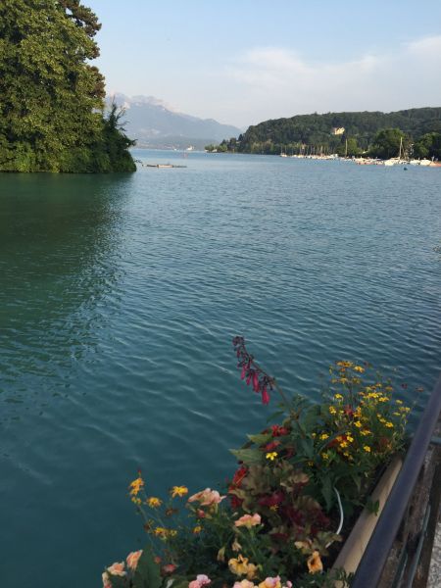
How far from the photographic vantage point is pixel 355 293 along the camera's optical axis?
1911 centimetres

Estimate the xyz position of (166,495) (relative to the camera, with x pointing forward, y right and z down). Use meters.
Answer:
(7.67, -0.83, 3.09)

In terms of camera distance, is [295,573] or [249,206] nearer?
[295,573]

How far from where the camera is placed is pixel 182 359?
12562 millimetres

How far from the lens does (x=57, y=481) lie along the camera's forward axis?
26.1 ft

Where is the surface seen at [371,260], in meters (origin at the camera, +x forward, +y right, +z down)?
(25.20, 7.63, -1.70)

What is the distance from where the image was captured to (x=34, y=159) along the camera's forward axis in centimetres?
6097

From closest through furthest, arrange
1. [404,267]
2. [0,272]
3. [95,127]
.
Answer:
[0,272] → [404,267] → [95,127]

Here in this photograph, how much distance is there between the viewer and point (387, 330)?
15.1 metres

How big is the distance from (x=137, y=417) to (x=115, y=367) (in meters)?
2.44

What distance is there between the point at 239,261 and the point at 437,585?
67.3 ft

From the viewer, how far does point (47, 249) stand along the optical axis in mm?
23672

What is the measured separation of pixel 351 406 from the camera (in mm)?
6848

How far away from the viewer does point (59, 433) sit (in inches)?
363

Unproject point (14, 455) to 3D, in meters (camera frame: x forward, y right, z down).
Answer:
(8.53, -3.52, 2.75)

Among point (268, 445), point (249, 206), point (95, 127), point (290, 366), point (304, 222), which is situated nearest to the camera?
point (268, 445)

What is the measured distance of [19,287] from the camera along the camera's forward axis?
57.7 feet

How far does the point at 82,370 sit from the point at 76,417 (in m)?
2.11

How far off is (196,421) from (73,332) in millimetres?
5744

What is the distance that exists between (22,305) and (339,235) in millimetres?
21965

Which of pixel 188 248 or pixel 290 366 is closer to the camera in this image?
pixel 290 366

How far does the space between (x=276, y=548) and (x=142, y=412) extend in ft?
20.8
